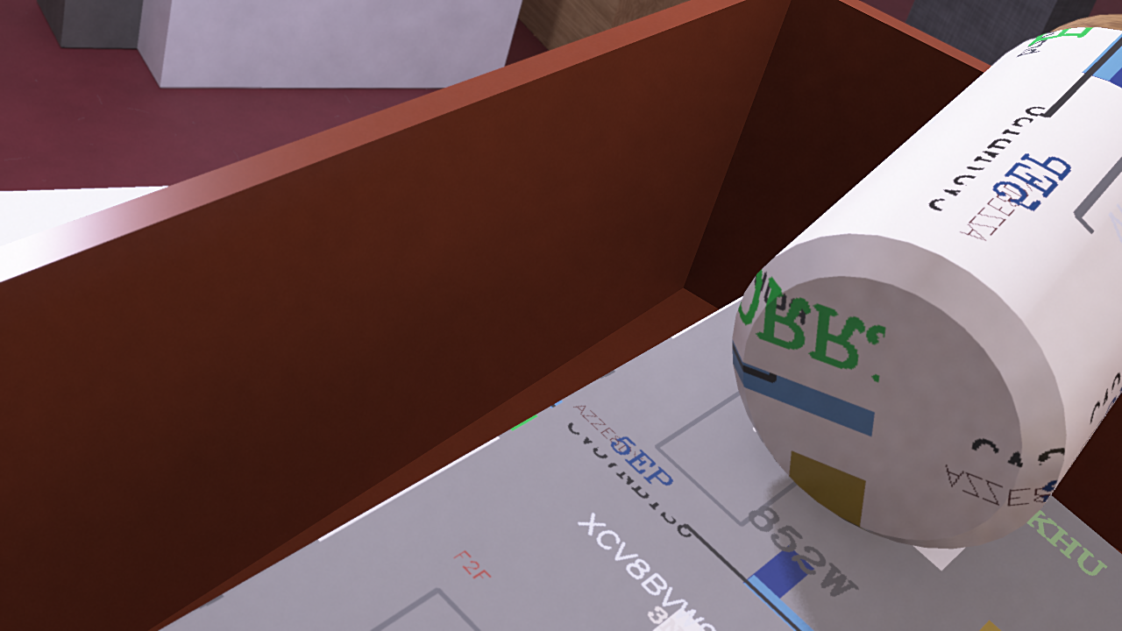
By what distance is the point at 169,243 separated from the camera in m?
0.283

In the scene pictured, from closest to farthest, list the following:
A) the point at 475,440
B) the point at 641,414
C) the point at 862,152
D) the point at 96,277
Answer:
the point at 96,277 → the point at 641,414 → the point at 475,440 → the point at 862,152

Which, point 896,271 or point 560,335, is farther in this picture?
point 560,335

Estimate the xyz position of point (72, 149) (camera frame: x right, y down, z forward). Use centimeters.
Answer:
(-61.1, -20.8, 193.0)

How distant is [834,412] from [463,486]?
7.5cm

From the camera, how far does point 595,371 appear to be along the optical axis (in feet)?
1.586

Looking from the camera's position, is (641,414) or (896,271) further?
(641,414)

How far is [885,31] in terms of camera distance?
0.466 metres

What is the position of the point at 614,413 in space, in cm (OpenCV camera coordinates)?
(1.1, 2.1, 32.5)

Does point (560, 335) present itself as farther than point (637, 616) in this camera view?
Yes

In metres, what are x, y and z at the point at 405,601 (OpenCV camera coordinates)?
(-0.027, 0.050, 0.270)

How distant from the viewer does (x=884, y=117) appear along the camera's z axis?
47.6 centimetres

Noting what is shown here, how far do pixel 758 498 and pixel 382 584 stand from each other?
3.51 inches

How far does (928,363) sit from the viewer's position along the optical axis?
28.6 cm

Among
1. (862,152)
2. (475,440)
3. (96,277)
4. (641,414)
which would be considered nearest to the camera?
(96,277)

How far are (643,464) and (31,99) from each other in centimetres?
185.2

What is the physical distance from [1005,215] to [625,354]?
0.213 metres

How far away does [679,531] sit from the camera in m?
0.307

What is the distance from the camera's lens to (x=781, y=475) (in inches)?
12.99

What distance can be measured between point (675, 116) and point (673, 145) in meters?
0.013

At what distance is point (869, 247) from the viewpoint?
28.7 cm

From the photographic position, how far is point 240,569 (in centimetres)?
37.4

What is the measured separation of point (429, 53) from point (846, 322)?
204.5 centimetres
